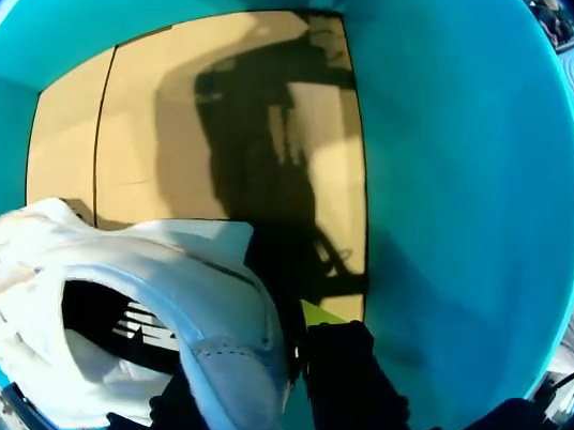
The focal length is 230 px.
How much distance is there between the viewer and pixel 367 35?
10.5 centimetres

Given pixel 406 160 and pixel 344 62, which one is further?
pixel 344 62

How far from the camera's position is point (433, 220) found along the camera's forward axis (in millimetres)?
79

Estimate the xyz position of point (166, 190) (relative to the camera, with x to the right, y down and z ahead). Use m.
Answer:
(-0.081, -0.016, 0.137)

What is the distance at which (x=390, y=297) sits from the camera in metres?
0.11

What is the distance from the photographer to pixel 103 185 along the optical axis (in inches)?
5.23

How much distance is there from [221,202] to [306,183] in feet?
0.18

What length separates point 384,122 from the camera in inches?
4.39

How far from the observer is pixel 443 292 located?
2.72 inches

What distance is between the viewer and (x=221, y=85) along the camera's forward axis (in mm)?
135

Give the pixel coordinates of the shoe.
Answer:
(153, 273)

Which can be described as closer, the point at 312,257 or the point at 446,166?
the point at 446,166

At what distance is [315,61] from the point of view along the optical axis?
0.14m

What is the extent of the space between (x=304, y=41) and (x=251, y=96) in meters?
0.07

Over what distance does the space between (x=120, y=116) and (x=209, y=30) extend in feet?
0.33

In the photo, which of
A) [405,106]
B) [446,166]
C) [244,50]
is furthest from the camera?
[244,50]

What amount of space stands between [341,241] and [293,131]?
3.09 inches

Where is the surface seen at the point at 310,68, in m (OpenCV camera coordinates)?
(0.017, -0.105, 0.138)
